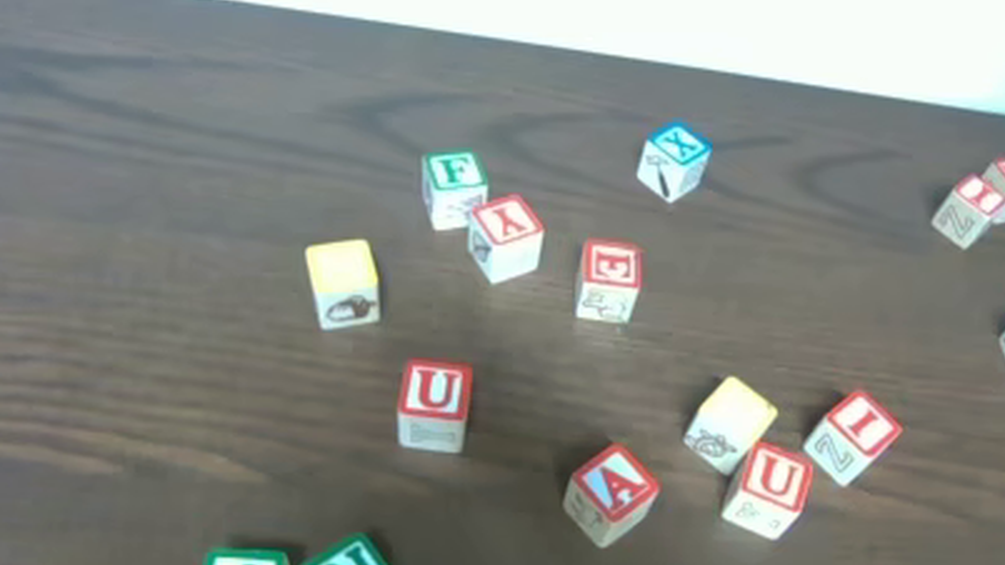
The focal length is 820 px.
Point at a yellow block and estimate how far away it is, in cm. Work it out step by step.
Location: (338, 261)
Edge pixels: (311, 271), (373, 261)
Apparent size = sqrt((373 - 311)^2 + (271 - 261)^2) = 63 px
Physical size: about 3.0 cm
Depth = focal length * physical size / apparent size = 820 * 3.0 / 63 = 39.0 cm
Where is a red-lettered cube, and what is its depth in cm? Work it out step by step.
Location: (856, 431)
Edge pixels: (822, 466), (880, 408)
Apparent size = sqrt((880 - 822)^2 + (466 - 408)^2) = 82 px
Physical size: about 4.1 cm
Depth = focal length * physical size / apparent size = 820 * 4.1 / 82 = 41.0 cm
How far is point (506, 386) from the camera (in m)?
0.42
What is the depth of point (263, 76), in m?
0.50
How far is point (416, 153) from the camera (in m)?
0.49
